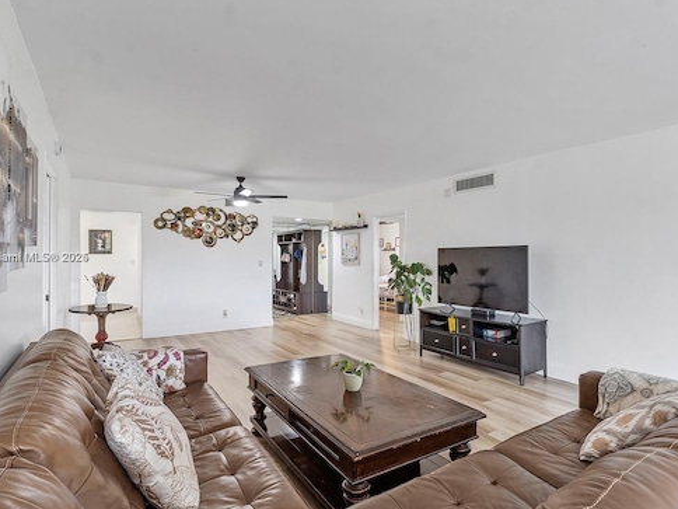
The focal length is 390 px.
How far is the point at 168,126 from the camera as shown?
3398 millimetres

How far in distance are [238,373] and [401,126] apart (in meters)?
3.08

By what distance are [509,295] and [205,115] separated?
3487 mm

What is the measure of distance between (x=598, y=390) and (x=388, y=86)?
2.18 meters

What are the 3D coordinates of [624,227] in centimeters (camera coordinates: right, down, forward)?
(268, -25, 351)

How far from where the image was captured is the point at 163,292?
6364mm

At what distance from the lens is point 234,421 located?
207 cm

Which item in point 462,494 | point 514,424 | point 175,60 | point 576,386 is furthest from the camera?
point 576,386

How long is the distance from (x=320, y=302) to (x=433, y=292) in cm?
381

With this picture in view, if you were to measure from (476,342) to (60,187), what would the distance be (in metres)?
4.66

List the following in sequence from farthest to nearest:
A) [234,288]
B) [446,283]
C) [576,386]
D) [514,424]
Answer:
[234,288] > [446,283] > [576,386] > [514,424]

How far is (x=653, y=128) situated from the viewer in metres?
3.26

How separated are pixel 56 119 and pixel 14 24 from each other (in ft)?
5.13

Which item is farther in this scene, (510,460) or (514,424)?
(514,424)

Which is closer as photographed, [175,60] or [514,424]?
[175,60]

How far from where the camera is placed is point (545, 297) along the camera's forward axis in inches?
163

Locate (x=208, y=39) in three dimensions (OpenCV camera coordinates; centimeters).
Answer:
(-68, -112, 206)

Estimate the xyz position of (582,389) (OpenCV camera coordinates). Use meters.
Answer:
(1.35, 0.75, 2.08)

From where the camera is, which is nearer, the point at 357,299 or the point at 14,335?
the point at 14,335

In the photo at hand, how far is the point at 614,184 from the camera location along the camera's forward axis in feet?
11.7

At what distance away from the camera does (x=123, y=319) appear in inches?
320

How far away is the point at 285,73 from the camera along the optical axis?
2.41 m

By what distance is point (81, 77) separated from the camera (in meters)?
2.51
